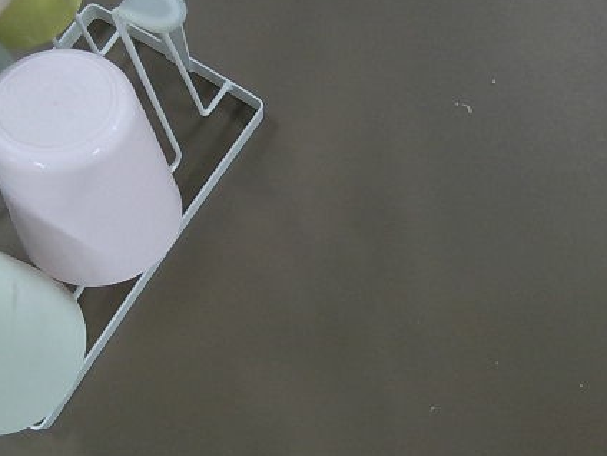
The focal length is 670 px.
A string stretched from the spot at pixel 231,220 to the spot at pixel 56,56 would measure 16.8 centimetres.
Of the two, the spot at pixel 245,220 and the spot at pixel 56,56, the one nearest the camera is the spot at pixel 56,56.
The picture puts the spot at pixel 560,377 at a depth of 37.9 centimetres.
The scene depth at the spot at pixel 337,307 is 38.1 centimetres.
